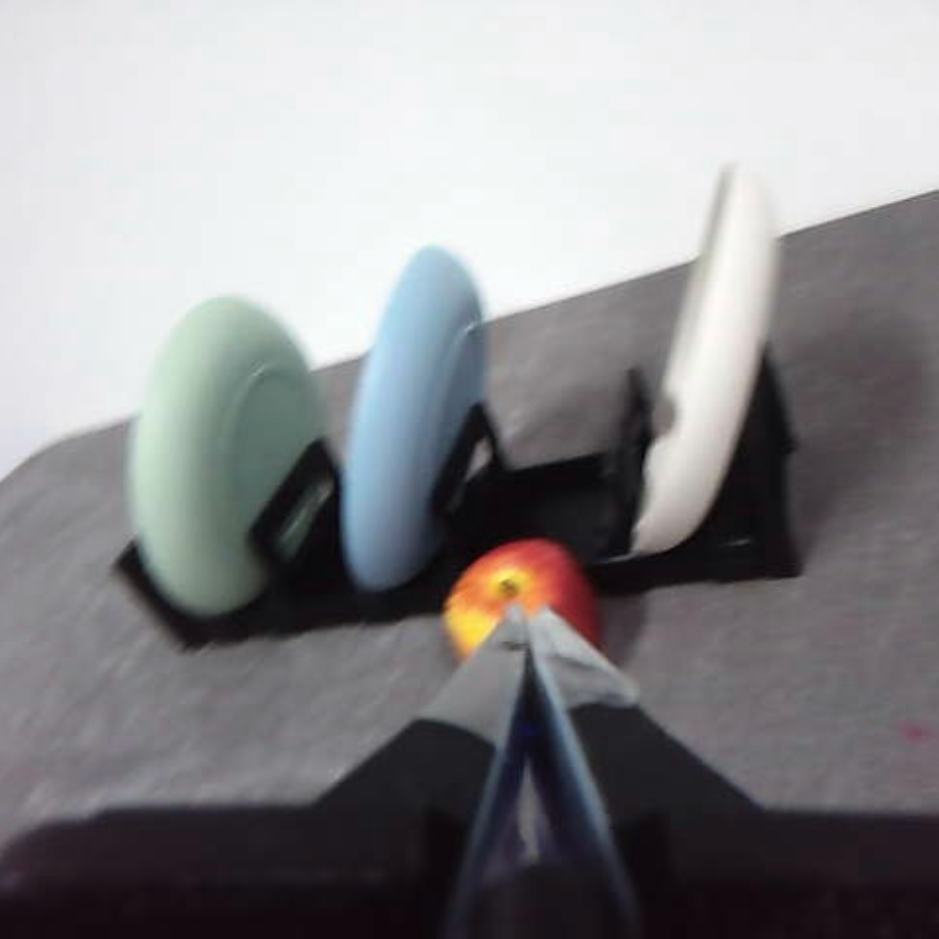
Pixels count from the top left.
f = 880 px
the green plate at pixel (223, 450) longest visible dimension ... 17 cm
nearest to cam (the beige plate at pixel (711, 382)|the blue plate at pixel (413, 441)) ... The beige plate
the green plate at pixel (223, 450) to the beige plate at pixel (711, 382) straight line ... 27 cm
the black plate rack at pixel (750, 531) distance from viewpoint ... 43 cm
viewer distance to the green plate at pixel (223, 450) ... 48 cm
